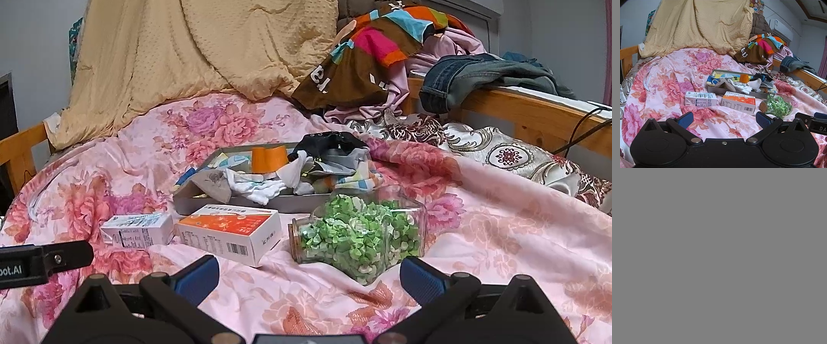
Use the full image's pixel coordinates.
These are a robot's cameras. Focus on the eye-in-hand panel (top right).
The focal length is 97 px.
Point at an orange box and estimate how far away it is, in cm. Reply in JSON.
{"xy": [738, 103], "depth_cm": 34.7}
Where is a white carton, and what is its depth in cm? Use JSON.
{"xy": [701, 99], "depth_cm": 32.5}
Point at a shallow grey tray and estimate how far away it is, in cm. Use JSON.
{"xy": [718, 89], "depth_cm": 44.1}
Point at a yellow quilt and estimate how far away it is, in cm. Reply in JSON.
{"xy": [697, 27], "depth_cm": 89.1}
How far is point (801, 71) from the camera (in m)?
0.540
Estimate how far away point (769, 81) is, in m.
0.467
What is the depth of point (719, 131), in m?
0.227
